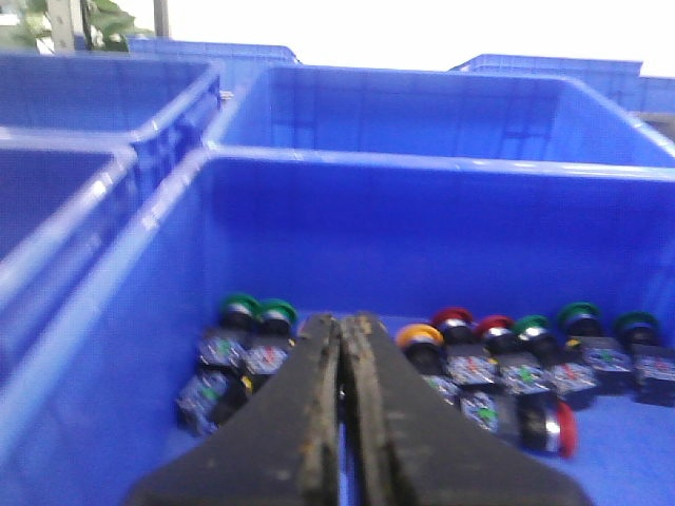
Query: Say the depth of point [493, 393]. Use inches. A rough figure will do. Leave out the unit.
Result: 16
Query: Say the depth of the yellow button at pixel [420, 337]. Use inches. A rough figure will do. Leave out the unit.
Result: 17
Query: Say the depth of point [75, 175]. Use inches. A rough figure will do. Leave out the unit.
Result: 17
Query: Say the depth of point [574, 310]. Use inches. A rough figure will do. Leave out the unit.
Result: 19
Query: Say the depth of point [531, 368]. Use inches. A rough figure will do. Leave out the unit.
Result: 16
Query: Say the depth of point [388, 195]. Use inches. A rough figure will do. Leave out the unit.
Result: 17
